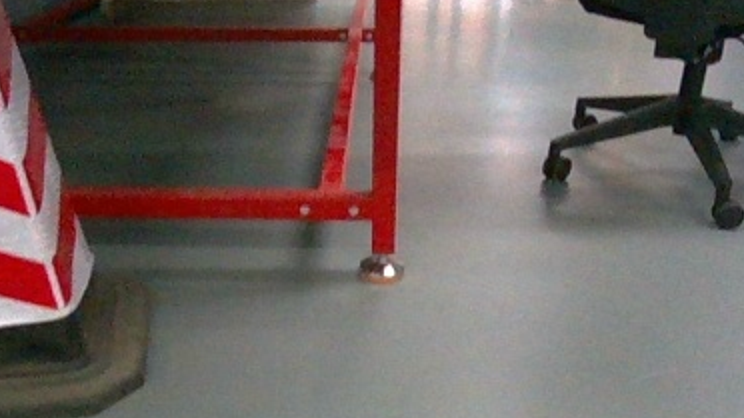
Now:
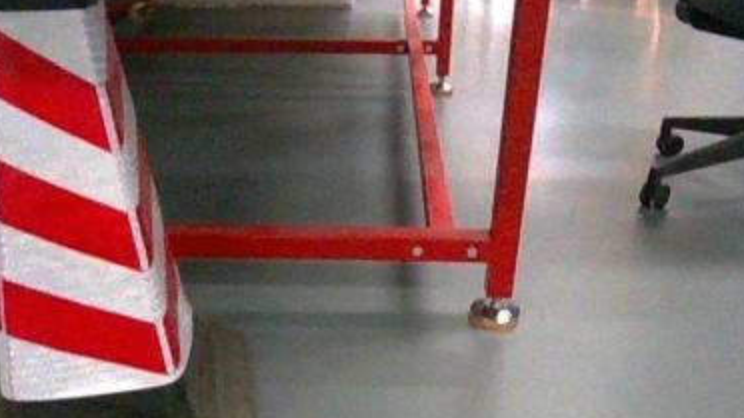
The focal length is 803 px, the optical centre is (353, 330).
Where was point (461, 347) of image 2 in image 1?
[348, 297]
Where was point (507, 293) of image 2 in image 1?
[389, 249]
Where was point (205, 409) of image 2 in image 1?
[98, 344]
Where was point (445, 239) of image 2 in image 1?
[329, 198]
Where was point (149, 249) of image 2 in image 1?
[37, 196]
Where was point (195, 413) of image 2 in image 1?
[87, 347]
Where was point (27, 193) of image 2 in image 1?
out of view
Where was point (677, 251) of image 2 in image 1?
[569, 217]
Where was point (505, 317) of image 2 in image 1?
[390, 271]
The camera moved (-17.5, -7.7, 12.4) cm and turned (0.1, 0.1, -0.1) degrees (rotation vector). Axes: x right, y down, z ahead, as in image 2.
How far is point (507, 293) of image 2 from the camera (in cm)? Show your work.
In image 1: (389, 249)
Lens distortion: small
Corrected for the turn = (389, 249) rotated by (-0.1, -0.1, 0.1) degrees = (388, 250)
Parallax in x = 388 - 507 = -119 px
Pixels from centre = 388 - 353 = 35 px
Depth = (focal length * move right - pixels from centre * move ahead) / parallax = (803 * (-17.5) - 35 * 12.4) / (-119) = (-14052.5 - 434) / (-119) = -14486.5 / (-119) = 121.7 cm
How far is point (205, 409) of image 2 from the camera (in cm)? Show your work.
In image 1: (98, 344)
Lens distortion: small
Corrected for the turn = (98, 344) rotated by (-0.1, -0.1, 0.1) degrees = (96, 345)
Parallax in x = 96 - 205 = -109 px
Pixels from centre = 96 - 353 = -257 px
Depth = (focal length * move right - pixels from centre * move ahead) / parallax = (803 * (-17.5) - (-257) * 12.4) / (-109) = (-14052.5 - (-3186.8)) / (-109) = -10865.7 / (-109) = 99.7 cm
